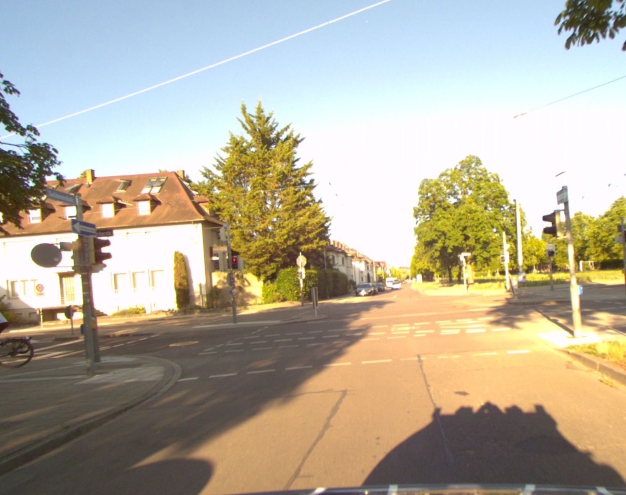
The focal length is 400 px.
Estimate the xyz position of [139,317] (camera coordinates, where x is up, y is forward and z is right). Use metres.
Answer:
(-5.57, 34.23, -12.88)

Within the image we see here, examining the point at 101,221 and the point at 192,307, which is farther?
the point at 101,221

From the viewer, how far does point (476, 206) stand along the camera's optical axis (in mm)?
35519

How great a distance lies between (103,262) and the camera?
9242 millimetres

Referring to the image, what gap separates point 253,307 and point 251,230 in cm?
601

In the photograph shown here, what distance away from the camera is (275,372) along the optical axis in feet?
26.5

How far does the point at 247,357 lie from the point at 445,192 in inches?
1319

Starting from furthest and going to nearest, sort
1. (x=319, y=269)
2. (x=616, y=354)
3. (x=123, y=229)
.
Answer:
(x=319, y=269) → (x=123, y=229) → (x=616, y=354)

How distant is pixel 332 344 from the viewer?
10987 mm

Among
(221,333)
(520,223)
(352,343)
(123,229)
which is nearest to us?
(352,343)

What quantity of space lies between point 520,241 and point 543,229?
28663mm

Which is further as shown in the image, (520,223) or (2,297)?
(2,297)

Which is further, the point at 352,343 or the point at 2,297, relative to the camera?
the point at 2,297

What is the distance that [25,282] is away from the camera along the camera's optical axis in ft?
128

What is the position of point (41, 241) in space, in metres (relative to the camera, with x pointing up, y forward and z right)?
(0.24, 38.49, -21.44)

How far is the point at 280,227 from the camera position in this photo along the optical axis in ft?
107

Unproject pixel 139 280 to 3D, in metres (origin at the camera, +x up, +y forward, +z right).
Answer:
(-2.94, 37.20, -13.87)

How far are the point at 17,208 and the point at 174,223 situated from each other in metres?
25.0

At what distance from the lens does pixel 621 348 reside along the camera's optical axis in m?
6.86

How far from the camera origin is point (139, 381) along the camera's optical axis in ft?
29.1

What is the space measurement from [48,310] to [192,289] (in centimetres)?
1155

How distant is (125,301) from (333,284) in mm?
19562

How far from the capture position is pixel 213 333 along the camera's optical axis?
1709 centimetres
